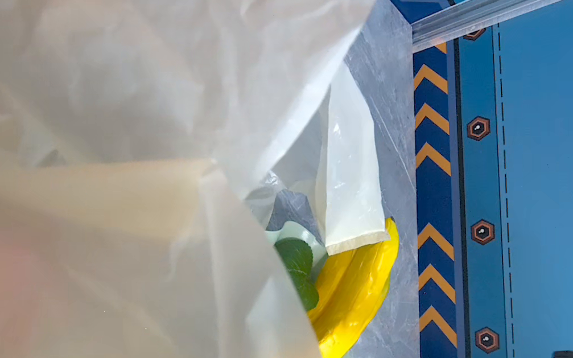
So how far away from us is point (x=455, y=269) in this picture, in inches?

About 30.1 in from the camera.

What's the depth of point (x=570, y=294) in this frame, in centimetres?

That's 63.8 cm.

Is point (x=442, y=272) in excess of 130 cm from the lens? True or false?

false

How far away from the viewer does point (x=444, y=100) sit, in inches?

33.2 in, roughly.

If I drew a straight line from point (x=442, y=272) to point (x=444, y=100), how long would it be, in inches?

roughly 13.5 in

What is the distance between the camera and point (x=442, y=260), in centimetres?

I'd say 78.4 cm.

